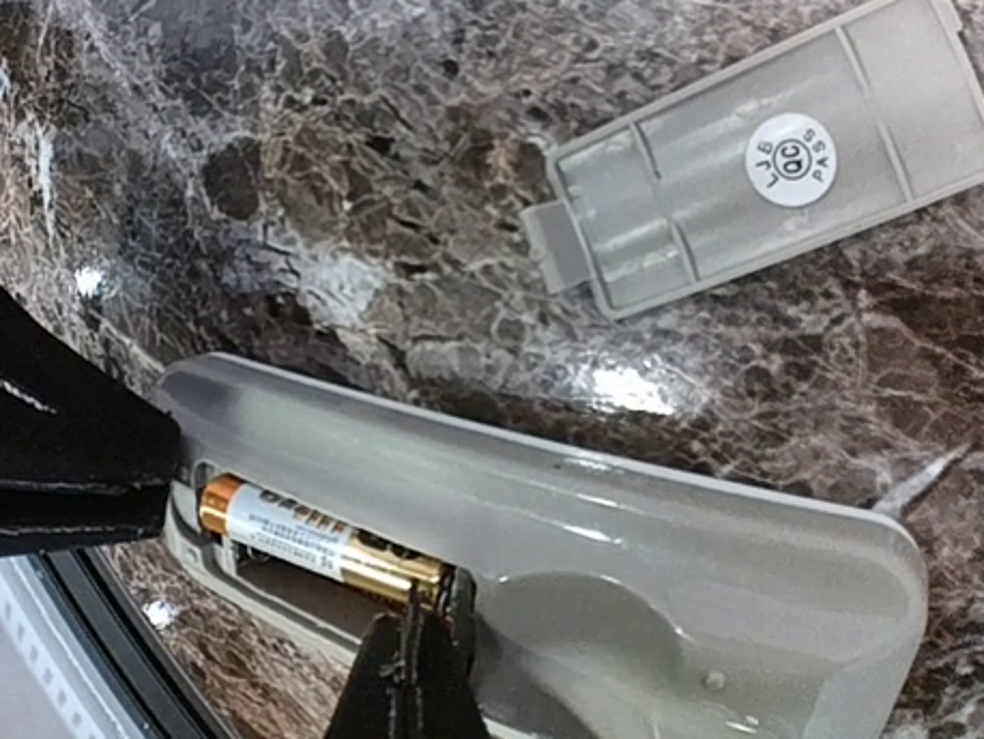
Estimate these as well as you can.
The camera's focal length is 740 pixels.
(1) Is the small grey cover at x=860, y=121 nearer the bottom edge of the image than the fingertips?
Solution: No.
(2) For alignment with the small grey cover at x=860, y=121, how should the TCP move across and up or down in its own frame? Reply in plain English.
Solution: The move is 0.053 metres right and 0.071 metres up.
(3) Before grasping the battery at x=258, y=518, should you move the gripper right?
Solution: No.
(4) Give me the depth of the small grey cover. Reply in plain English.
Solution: 0.073 metres from the camera.
